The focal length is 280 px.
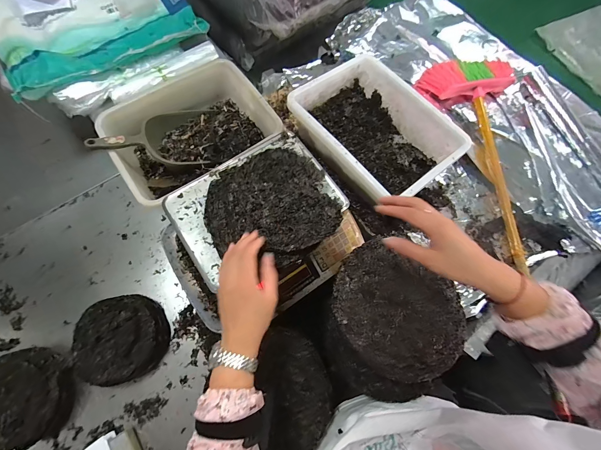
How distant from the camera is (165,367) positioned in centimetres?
72.8

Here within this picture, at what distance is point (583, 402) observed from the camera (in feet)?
1.08

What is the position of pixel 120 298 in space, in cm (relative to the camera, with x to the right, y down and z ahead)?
(-48.5, 19.7, 74.8)

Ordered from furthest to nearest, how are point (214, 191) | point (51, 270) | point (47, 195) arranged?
point (47, 195)
point (51, 270)
point (214, 191)

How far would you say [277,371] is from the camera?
1.560 feet

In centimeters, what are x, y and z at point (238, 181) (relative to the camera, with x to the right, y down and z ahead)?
(-11.4, -8.0, 50.7)

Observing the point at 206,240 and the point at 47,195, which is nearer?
the point at 206,240

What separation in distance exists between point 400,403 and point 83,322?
2.487ft

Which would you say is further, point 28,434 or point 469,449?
point 28,434

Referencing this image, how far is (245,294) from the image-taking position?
360mm

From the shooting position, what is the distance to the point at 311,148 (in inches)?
29.80

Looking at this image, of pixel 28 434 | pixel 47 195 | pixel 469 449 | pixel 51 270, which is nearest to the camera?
pixel 469 449

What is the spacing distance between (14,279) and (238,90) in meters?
0.85

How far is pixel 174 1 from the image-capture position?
90.7 cm

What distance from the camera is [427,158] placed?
746 millimetres

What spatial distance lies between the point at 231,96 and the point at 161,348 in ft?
2.46

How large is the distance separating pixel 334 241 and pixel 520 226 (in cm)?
50.0

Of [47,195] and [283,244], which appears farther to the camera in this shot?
[47,195]

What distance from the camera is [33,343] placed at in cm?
74.7

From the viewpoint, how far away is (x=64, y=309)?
0.78 metres

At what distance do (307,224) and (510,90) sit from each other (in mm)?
903

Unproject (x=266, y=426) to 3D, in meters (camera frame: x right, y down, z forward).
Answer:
(-0.046, 0.275, 0.377)

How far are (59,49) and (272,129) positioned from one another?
2.186ft
